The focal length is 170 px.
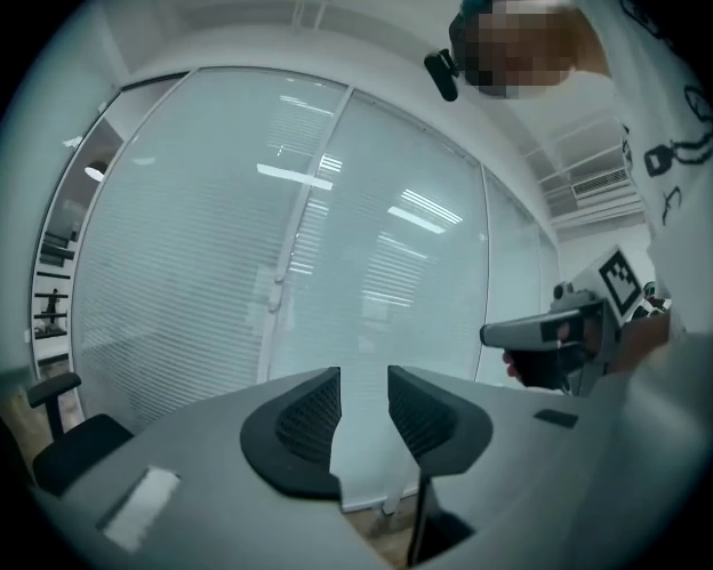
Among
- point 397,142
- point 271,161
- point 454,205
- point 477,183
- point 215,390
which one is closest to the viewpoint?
point 215,390

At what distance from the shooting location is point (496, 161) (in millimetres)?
1148

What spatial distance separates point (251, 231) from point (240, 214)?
81 mm

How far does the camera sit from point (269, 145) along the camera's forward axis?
0.553m

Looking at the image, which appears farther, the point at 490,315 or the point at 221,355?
the point at 490,315

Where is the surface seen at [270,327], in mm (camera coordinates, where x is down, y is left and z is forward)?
(139, 283, 525)

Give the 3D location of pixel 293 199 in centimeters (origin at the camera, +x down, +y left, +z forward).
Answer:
(-31.7, 23.5, 58.0)

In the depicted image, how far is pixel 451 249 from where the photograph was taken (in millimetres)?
831

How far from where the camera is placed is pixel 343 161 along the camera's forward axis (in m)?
0.660

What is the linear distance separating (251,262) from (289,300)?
0.184 metres

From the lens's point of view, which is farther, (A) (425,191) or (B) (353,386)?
(A) (425,191)

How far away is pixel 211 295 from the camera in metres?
0.478

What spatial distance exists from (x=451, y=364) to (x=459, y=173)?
119.5 centimetres

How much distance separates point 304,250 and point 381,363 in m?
0.535

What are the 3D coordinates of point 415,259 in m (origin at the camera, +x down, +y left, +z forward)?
(-0.114, -0.265, 0.749)

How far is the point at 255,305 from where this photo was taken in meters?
0.523

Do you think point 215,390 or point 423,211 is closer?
point 215,390

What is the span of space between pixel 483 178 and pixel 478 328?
1.113 meters

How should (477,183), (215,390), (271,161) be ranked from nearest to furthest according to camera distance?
(215,390) → (271,161) → (477,183)

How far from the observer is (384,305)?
68.6 centimetres

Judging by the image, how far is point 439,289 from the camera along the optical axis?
0.785 meters

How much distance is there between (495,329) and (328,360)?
0.565m

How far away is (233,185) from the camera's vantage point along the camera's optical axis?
51.1 cm
